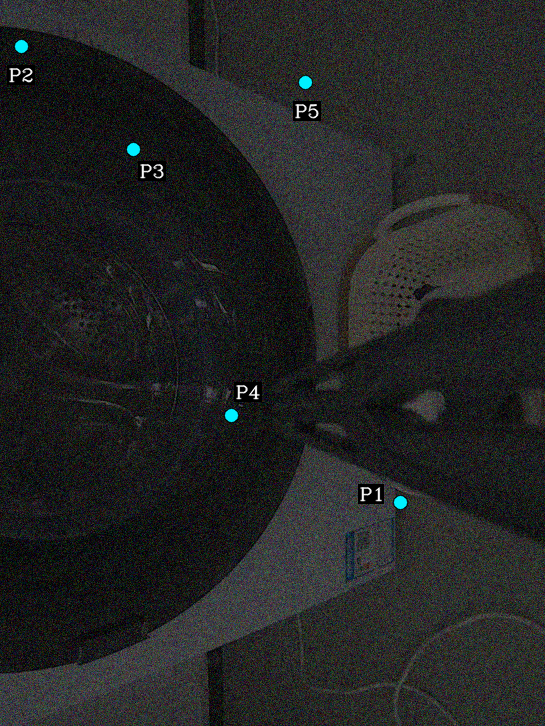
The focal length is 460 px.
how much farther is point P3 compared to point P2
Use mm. 65mm
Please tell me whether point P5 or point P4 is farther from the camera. Point P5
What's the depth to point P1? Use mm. 688mm
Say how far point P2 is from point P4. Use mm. 342mm
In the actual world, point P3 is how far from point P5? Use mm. 598mm
